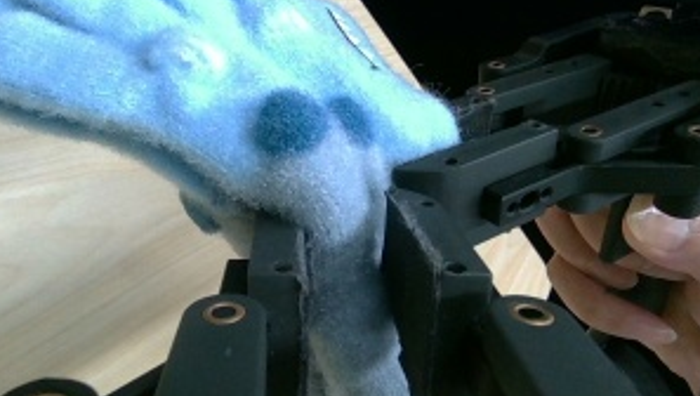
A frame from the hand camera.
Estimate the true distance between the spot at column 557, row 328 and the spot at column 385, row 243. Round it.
Close to 4 centimetres.

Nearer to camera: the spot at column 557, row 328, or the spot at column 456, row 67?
The spot at column 557, row 328 sits closer.

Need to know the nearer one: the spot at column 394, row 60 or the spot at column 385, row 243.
The spot at column 385, row 243.

